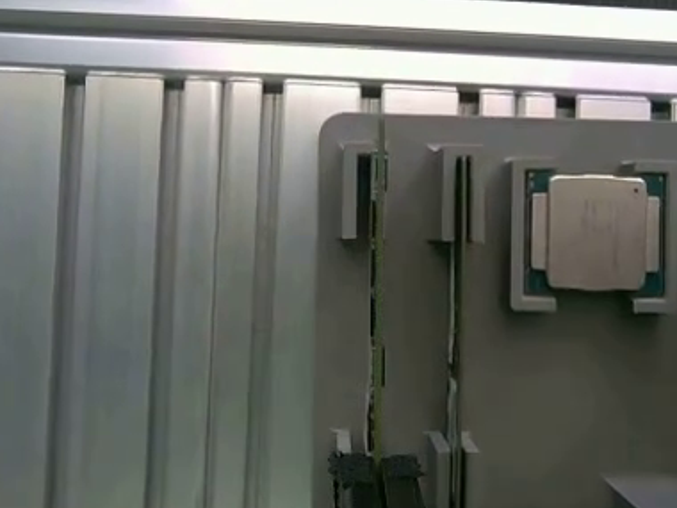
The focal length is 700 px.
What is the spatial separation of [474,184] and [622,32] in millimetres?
100

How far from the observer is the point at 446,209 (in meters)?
0.253

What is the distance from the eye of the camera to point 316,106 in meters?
0.279

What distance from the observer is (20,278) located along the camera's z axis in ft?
0.913

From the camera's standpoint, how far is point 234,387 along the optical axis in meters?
0.282

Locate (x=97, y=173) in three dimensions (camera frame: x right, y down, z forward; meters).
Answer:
(-0.096, -0.032, 0.278)

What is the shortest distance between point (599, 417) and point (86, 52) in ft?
0.822

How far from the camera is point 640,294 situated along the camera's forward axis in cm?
26.9

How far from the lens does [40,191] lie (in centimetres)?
27.8

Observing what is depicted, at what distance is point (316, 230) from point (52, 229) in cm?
10.5

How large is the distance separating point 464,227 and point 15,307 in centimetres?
17.8

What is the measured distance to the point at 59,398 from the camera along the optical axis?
28.1 cm

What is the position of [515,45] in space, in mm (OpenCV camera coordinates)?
(74, -87, 287)

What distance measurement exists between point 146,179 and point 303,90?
7.2 cm

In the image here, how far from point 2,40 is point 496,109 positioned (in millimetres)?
200

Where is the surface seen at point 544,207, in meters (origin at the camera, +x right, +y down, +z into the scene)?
(0.078, -0.018, 0.265)

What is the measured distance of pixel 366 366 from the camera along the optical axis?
276mm

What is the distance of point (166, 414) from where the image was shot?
0.924 feet
